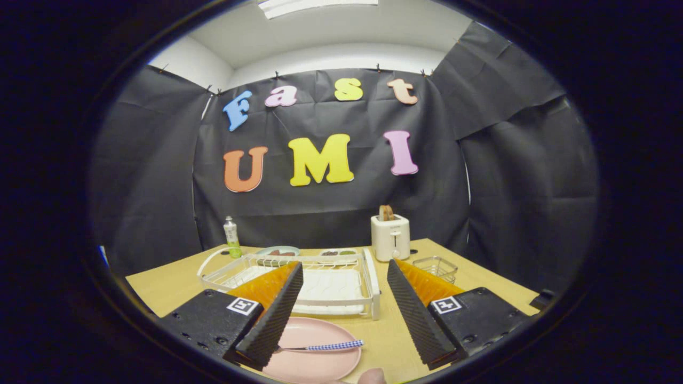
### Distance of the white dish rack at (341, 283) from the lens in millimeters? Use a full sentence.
The range from the camera to the white dish rack at (341, 283) is 400 mm.

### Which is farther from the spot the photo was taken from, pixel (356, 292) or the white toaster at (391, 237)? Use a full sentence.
Ranking pixel (356, 292) and the white toaster at (391, 237) by depth, the farther comes out as the white toaster at (391, 237).

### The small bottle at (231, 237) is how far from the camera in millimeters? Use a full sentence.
The small bottle at (231, 237) has a depth from the camera of 585 mm.

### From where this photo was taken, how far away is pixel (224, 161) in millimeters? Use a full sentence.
Relative to the camera, pixel (224, 161) sits at a depth of 860 mm.

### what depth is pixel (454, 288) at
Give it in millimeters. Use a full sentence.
The photo places pixel (454, 288) at a depth of 79 mm.

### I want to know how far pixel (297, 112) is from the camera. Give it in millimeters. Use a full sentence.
The estimated depth of pixel (297, 112) from the camera is 908 mm.

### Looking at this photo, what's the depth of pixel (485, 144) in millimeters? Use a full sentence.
Relative to the camera, pixel (485, 144) sits at a depth of 664 mm.

